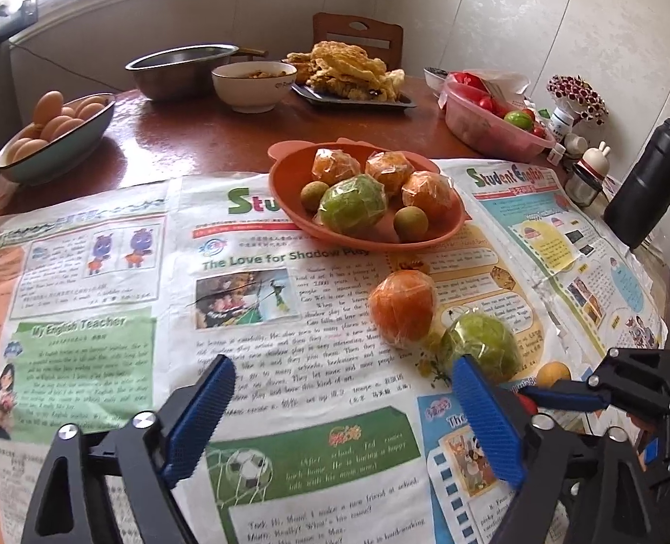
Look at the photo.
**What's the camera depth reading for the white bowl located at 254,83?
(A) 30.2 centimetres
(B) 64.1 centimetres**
A

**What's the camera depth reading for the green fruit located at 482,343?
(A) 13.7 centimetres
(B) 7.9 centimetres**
A

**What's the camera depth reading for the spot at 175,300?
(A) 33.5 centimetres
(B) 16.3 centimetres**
B

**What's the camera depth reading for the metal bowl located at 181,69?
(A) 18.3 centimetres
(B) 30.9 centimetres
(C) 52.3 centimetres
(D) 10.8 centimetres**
B

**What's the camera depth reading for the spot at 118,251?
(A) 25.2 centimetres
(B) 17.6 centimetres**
B

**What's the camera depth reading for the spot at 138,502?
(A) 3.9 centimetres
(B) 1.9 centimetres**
A

